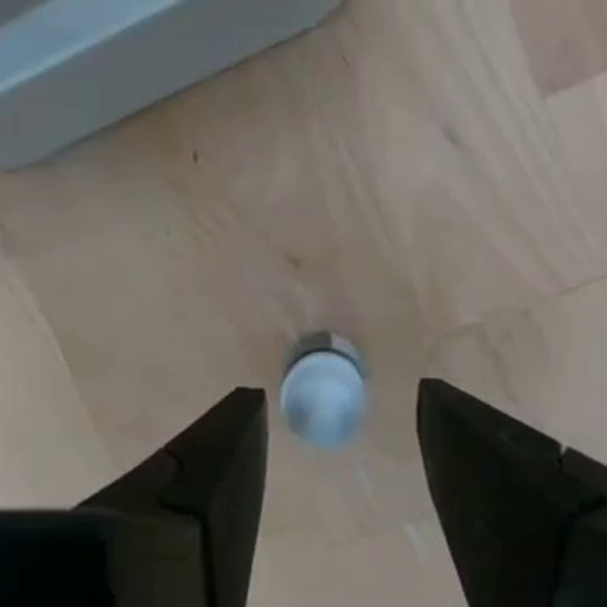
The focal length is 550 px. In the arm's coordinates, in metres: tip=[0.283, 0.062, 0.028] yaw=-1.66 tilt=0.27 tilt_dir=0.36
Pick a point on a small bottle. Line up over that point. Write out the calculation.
Small bottle: at (324, 388)
Spot straight below the gripper: (344, 398)
Offset right in the picture ≈ -0.004 m
Offset up in the picture ≈ 0.003 m
Picture right, in the arm's axes = (cos(yaw), sin(yaw)) = (cos(-1.66), sin(-1.66)) = (-0.089, -0.996)
Picture up, in the arm's axes = (-sin(yaw), cos(yaw)) = (0.996, -0.089)
Move = offset right × picture right + offset up × picture up = -0.004 × (-0.089, -0.996) + 0.003 × (0.996, -0.089) = (0.003, 0.004) m
Target = tip + move = (0.283, 0.062) + (0.003, 0.004) = (0.286, 0.066) m
Length of the move = √(0.003² + 0.004²) = 0.005 m
Lined up before the move (within 0.02 m)? 0.005 < 0.02, so yes
